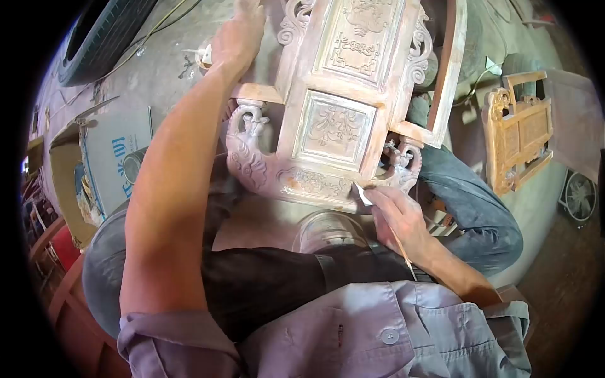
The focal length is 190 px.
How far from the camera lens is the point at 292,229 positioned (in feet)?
1.962

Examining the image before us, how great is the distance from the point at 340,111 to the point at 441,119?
0.202 meters

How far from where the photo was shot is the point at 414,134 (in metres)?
0.306

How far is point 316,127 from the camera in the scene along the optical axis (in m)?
0.303

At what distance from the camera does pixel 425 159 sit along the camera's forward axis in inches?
16.31

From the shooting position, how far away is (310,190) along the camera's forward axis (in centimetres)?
33.9

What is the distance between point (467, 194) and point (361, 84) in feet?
1.084

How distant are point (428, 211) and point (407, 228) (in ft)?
1.514

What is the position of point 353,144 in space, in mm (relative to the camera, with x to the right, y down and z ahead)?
(60, -82, 317)

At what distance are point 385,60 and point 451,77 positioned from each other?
14.5 cm

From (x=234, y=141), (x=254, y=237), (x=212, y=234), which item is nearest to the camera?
(x=212, y=234)

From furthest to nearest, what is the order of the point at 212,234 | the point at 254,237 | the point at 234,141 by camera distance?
the point at 254,237 → the point at 234,141 → the point at 212,234

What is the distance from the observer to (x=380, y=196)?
11.01 inches

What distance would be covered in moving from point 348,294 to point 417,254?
148mm

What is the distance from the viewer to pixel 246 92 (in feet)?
0.867

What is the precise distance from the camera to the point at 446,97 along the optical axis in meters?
0.277

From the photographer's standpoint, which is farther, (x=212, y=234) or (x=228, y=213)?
(x=228, y=213)

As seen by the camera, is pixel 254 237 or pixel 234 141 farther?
pixel 254 237

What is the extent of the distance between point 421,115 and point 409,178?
20.6 cm

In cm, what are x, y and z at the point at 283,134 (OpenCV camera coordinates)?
(-5.5, -9.4, 29.9)

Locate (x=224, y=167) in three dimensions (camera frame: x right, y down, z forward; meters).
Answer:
(-0.170, -0.046, 0.321)

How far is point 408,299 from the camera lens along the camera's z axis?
0.191 m
